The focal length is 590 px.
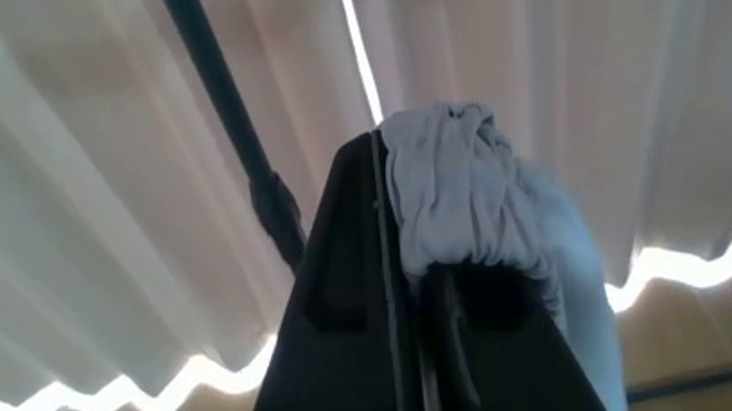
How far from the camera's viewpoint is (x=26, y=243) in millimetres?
887

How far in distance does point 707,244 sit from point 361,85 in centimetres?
79.2

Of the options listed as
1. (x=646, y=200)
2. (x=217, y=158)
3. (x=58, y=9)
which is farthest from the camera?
(x=646, y=200)

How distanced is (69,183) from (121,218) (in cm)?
9.1

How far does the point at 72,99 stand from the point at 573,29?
0.631m

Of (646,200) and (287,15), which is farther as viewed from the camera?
(646,200)

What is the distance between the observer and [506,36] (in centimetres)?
72.0

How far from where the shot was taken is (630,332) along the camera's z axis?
114.5cm

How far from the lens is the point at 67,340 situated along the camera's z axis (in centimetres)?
109.2

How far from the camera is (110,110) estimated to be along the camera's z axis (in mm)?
720

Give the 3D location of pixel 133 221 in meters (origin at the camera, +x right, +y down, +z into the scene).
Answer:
(-0.353, 0.023, 0.870)

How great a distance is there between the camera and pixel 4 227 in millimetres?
852

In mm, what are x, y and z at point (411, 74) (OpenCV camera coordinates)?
(57, -171, 750)

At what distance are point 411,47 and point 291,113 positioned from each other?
184 millimetres

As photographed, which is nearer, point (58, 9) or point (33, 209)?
point (58, 9)

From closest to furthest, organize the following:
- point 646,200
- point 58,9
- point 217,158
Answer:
point 58,9, point 217,158, point 646,200

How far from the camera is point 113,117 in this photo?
729 millimetres

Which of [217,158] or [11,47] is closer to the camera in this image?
[11,47]

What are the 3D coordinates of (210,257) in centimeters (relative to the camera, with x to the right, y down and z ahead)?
(-26.5, 8.6, 98.1)

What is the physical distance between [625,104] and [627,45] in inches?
3.97

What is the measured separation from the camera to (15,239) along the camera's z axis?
0.875 m

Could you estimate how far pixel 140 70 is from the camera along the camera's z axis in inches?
26.68

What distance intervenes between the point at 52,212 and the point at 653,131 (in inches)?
35.67
